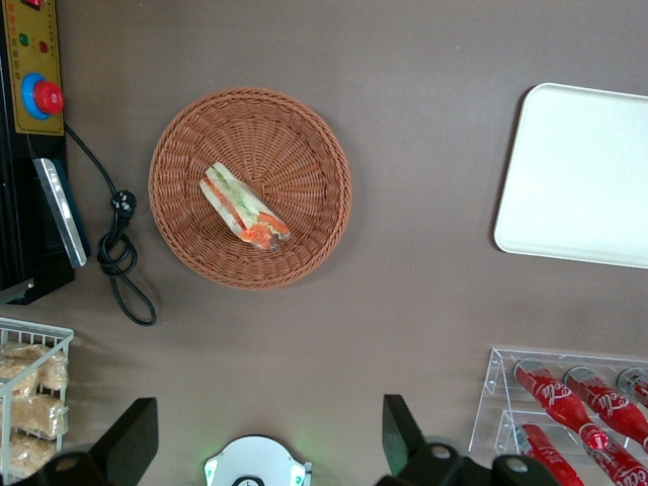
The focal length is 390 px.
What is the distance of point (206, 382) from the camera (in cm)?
68.8

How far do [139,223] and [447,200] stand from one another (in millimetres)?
497

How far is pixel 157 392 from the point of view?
2.262 feet

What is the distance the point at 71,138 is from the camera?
1.944 feet

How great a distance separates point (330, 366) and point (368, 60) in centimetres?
50.2

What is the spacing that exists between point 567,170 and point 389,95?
31.2 cm

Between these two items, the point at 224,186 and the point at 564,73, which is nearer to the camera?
the point at 224,186

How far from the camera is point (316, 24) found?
0.579 m

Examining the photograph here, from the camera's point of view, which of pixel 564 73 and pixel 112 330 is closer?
pixel 564 73

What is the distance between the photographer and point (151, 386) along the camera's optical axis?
0.687m

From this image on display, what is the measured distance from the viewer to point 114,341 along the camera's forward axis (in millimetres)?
670

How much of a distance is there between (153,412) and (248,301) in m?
0.526

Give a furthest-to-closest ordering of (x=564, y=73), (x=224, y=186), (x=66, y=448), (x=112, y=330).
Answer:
1. (x=66, y=448)
2. (x=112, y=330)
3. (x=564, y=73)
4. (x=224, y=186)

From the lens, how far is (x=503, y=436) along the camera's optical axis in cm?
72.0

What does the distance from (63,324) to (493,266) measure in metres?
0.734

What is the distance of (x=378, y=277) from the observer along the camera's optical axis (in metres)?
0.658

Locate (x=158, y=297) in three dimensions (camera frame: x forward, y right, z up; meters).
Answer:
(0.654, -0.281, -0.082)

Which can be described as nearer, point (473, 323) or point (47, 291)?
point (47, 291)

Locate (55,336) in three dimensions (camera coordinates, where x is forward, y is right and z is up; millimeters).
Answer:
(647, -451, -147)

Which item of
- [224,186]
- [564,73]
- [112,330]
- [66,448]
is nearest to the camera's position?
[224,186]

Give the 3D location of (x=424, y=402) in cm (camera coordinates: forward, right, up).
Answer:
(70.6, 17.6, -27.8)

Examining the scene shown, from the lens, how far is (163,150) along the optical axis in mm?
560

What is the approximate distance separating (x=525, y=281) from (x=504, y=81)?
327 mm
